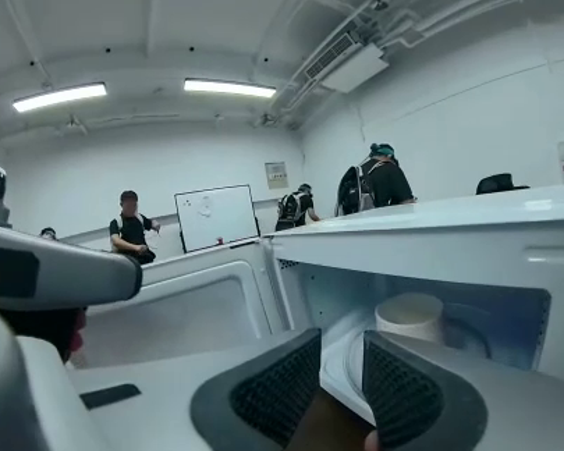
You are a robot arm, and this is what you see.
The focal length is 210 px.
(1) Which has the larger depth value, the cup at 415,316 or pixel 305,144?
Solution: Pixel 305,144.
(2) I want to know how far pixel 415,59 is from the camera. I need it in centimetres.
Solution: 191.8 centimetres.
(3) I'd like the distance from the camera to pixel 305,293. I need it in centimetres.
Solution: 31.4 centimetres.
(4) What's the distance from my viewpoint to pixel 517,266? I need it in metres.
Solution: 0.050 metres.
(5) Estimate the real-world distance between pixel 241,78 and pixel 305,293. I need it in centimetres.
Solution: 364.5 centimetres.
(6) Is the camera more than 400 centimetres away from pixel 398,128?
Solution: No.
